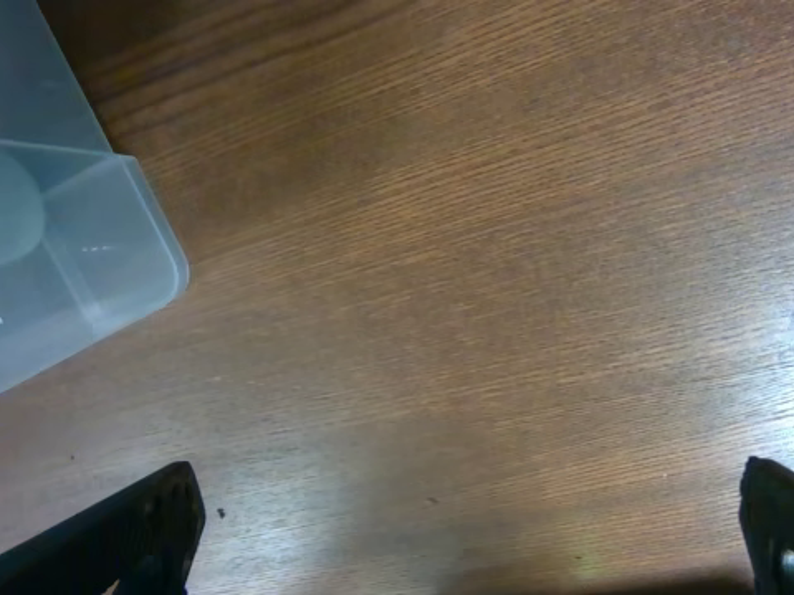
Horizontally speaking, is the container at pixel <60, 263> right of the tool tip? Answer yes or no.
no
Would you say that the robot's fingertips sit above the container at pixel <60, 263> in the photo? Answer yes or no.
No.
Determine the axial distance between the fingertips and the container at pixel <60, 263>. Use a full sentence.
Along the gripper's pointing direction, the container at pixel <60, 263> lies ahead of the fingertips by 0.199 meters.
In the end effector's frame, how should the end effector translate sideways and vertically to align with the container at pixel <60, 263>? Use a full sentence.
To line the gripper up with the container at pixel <60, 263> in its own frame, it should move 0.219 meters left and 0.034 meters down.
